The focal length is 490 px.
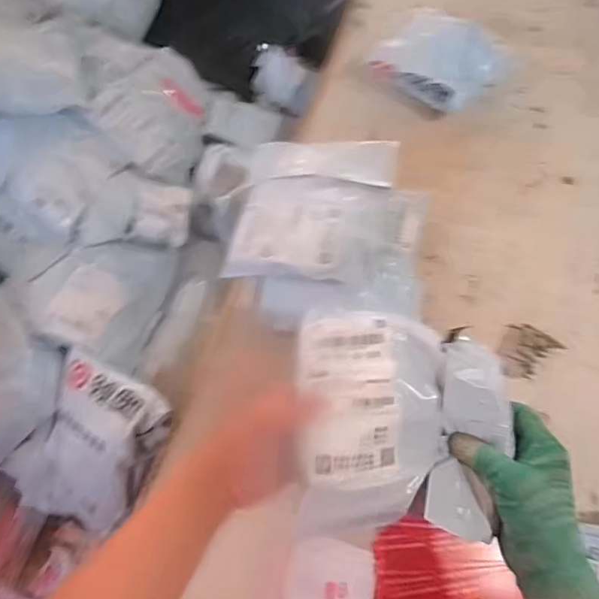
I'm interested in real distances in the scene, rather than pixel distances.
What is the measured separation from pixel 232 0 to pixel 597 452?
911mm

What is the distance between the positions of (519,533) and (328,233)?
32.5 centimetres

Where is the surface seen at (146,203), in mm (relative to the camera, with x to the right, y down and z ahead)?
(-219, -139, 707)

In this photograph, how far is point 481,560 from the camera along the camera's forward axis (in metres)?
0.511

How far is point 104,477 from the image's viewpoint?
0.547m

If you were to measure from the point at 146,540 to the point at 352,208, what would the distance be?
0.368 metres

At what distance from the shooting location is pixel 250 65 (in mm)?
947

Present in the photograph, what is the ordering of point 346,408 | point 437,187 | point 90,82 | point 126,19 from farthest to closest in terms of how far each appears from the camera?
point 126,19
point 90,82
point 437,187
point 346,408

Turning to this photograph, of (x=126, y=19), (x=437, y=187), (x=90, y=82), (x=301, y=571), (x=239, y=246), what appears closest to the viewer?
(x=301, y=571)

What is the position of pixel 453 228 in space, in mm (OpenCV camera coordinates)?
(204, -95, 647)

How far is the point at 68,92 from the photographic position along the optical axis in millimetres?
731

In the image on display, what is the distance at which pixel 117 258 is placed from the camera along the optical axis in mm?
727

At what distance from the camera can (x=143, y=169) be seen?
0.761 meters

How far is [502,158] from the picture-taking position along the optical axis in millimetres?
686

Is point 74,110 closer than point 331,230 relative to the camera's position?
No

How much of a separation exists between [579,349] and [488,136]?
1.041 ft

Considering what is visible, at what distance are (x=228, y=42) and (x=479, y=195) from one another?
566mm

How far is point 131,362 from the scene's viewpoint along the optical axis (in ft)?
2.315

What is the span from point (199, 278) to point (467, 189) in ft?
1.307

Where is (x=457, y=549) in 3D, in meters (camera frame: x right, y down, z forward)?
(0.164, 0.259, 0.515)

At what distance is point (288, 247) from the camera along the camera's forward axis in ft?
1.792

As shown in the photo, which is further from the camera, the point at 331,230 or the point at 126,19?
the point at 126,19

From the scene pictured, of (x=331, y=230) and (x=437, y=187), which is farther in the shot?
(x=437, y=187)
